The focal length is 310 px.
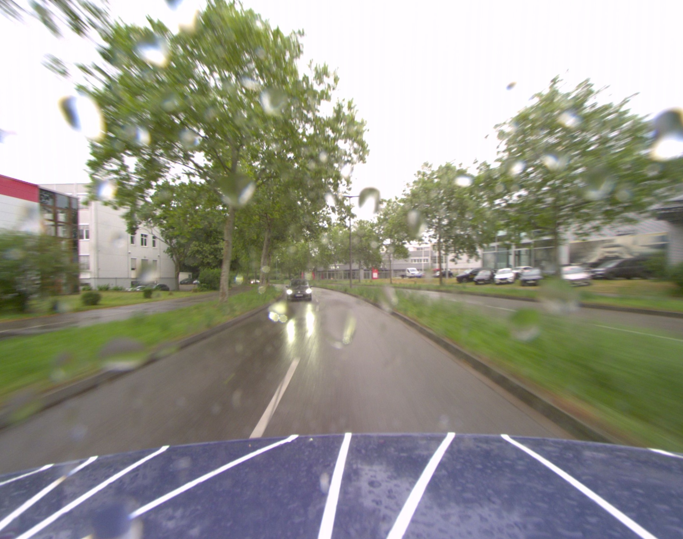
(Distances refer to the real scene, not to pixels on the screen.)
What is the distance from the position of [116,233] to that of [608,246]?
59547 millimetres

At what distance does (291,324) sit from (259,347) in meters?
3.58

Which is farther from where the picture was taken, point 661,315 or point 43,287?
point 43,287

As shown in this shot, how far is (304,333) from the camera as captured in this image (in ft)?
29.6

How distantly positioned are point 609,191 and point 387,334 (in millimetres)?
11453

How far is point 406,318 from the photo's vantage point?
34.2 feet

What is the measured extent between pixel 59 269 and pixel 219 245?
4133 centimetres

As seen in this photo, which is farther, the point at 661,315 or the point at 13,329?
the point at 13,329

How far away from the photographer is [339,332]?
9.19 meters

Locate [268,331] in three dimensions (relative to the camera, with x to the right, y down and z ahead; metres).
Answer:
(-2.41, 2.07, 10.17)

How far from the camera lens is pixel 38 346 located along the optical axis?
7.34 meters

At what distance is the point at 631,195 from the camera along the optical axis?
12.4m

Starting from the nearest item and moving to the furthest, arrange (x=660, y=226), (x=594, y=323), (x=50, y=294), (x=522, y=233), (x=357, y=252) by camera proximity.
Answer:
(x=594, y=323)
(x=50, y=294)
(x=522, y=233)
(x=660, y=226)
(x=357, y=252)

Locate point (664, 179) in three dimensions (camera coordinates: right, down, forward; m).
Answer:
(13.65, -3.75, 12.65)

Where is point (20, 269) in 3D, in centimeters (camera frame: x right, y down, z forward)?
(-1265, 1, 1242)

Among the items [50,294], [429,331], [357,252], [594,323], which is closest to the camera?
[429,331]

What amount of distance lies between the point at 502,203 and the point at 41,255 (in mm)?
23667

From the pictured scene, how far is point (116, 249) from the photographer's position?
142ft

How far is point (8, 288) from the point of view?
477 inches

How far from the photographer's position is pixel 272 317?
13.8 meters

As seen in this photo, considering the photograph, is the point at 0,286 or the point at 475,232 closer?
the point at 0,286

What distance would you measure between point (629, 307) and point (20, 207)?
37.3 meters

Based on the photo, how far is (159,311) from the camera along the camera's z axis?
1566cm
